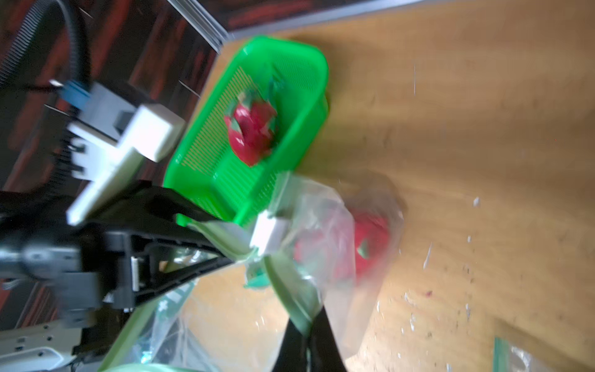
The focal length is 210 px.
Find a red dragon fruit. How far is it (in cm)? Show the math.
Location: (251, 114)
Opposite edges: (231, 147), (272, 106)
Size in pixels = √((272 - 231)² + (147 - 106)²) = 58 px
Physical size ≈ 11.0 cm
Depth = focal length × physical size / size in pixels = 210 × 11.0 / 58 = 39.8 cm
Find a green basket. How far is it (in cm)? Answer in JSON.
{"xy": [230, 189], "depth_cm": 48.7}
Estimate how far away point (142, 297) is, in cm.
16.8
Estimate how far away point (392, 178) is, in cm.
31.8
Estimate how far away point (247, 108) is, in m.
0.380
